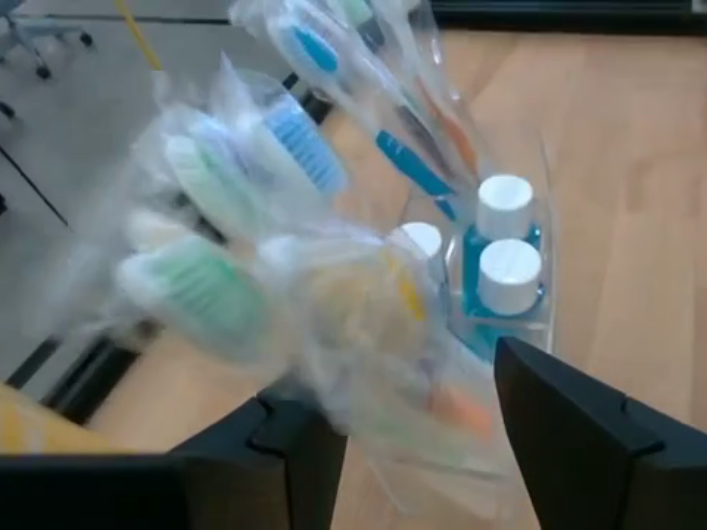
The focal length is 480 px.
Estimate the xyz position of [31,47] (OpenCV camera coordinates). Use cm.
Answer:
(-191.5, -129.4, 292.8)

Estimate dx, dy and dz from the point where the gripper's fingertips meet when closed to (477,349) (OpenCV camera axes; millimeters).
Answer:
(33, 13, 75)

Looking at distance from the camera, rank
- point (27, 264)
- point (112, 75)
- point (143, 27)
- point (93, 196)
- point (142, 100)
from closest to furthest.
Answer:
point (27, 264) → point (93, 196) → point (142, 100) → point (112, 75) → point (143, 27)

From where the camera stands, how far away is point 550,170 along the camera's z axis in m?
0.33

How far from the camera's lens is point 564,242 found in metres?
0.29

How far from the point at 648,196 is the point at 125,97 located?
265.8 cm

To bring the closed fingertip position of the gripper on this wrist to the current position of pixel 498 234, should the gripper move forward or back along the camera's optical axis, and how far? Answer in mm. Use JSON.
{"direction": "forward", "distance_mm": 86}

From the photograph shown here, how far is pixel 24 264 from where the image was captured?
176.5 centimetres

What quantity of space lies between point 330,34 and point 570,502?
17.9 cm

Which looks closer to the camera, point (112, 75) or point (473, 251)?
point (473, 251)

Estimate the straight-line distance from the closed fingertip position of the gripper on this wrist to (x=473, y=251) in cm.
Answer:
10.0

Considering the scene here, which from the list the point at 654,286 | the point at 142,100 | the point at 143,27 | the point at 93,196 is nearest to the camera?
the point at 654,286

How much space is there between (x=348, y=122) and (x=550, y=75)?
18.0cm

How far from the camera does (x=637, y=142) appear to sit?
33.2 centimetres

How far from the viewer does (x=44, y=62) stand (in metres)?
2.93

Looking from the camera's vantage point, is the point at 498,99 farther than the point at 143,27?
No

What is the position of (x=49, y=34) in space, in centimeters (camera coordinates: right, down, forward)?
(-192.8, -146.3, 311.5)

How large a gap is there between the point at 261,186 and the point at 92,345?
0.757ft

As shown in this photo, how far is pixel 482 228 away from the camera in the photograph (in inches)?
7.86

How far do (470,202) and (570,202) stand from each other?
116mm

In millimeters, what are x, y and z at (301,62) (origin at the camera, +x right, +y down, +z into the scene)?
(-20, -77, 184)

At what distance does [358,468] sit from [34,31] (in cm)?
382.7

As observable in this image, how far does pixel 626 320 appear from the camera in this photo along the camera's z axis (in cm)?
24.7

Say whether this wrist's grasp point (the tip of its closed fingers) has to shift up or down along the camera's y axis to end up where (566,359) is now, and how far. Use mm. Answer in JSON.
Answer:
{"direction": "down", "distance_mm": 29}

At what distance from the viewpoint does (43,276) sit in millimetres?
1698

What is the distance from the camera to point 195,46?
8.626 ft

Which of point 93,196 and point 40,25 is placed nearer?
point 93,196
